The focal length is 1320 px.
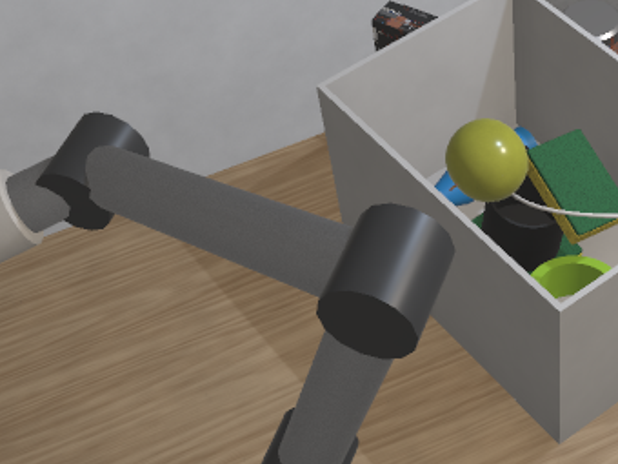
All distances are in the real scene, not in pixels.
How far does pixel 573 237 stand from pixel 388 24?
1.096 feet

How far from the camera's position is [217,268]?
4.939ft

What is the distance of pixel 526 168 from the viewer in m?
1.279

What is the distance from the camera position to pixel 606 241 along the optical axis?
1.446m

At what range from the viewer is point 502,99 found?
1.538 m

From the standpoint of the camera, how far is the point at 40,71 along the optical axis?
1.715m

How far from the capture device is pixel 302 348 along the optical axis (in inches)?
55.70

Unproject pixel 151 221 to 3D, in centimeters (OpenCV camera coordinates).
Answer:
(-12.5, -0.9, 107.2)

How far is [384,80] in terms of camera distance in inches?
55.14

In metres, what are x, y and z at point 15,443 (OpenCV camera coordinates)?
(-0.301, 0.217, 1.390)

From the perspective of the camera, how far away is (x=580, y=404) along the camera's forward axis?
4.147 feet

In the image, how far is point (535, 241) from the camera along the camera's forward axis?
1.338 meters

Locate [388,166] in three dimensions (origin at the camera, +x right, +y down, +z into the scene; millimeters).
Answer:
(78, -65, 1299)
